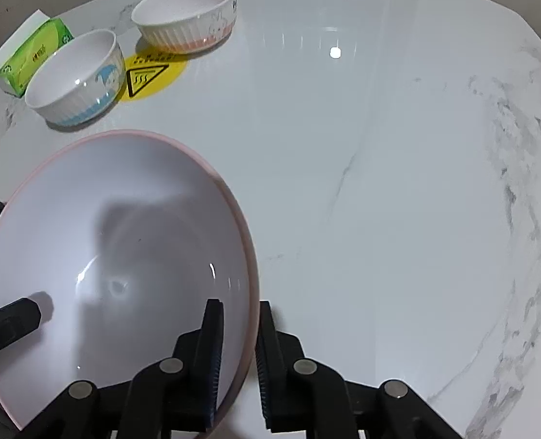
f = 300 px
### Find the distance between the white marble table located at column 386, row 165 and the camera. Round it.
about 22cm

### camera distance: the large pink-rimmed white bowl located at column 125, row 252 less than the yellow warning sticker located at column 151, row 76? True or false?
true

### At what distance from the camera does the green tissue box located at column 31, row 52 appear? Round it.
about 28cm

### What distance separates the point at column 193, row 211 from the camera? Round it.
about 15cm

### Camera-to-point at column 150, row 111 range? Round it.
about 26cm

